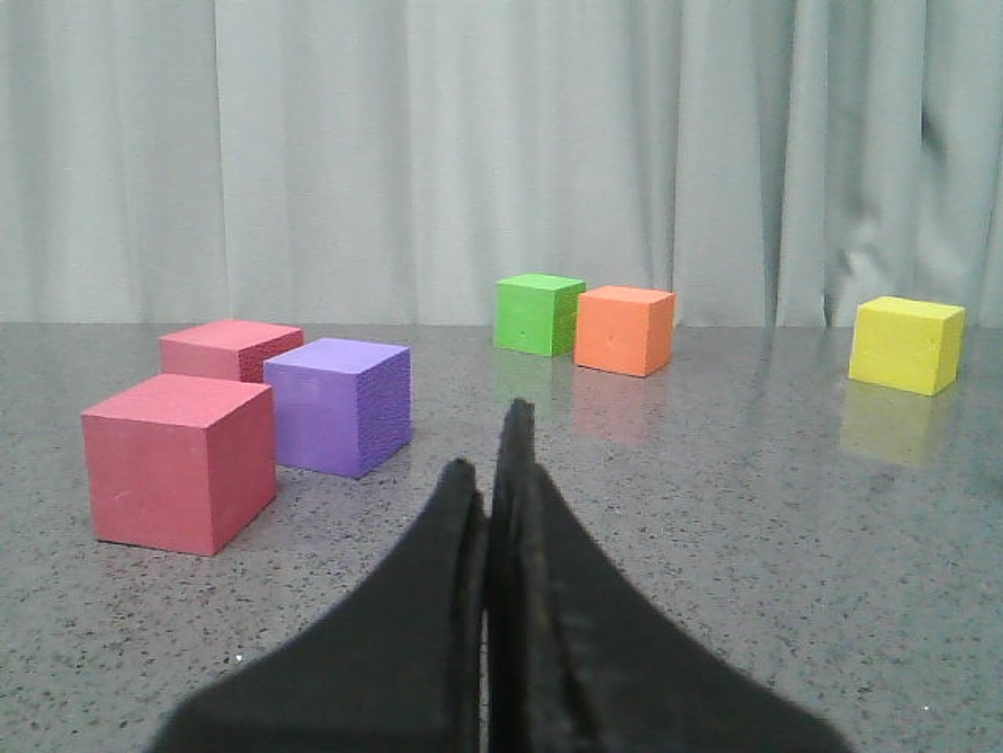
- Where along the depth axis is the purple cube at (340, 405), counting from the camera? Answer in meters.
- 0.411 m
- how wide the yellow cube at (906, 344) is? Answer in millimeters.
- 83 mm
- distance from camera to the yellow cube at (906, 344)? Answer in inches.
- 23.0 in
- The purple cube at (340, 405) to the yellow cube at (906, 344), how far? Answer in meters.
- 0.430 m
